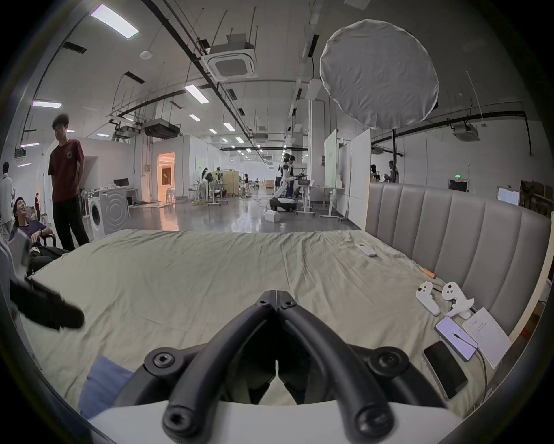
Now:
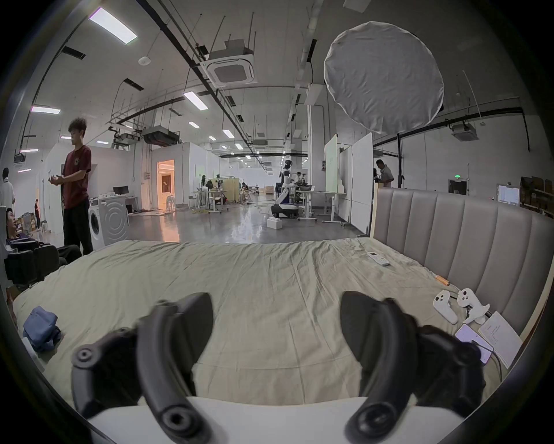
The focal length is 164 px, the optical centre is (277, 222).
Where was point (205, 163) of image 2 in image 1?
[205, 156]
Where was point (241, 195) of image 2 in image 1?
[241, 188]
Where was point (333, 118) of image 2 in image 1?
[334, 114]
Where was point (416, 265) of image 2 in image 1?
[403, 257]
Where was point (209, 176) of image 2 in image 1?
[209, 169]
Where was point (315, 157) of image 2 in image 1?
[315, 152]
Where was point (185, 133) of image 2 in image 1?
[186, 126]
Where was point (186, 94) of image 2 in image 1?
[187, 88]
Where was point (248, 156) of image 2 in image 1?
[248, 149]
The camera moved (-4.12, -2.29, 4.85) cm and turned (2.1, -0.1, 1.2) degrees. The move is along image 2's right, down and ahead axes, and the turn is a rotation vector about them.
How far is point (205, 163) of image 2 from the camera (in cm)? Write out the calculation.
Same point in image 1: (205, 156)
Lens distortion: too large to triangulate
Depth ≈ 723.6 cm
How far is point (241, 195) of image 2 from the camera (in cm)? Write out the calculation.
Same point in image 1: (241, 188)
Lens distortion: small
Without the rotation = (241, 188) rotated by (-2.1, 0.1, -1.2) degrees = (241, 195)
Shift in x = 241 - 241 = 0 px, too small to triangulate
Depth ≈ 725.7 cm
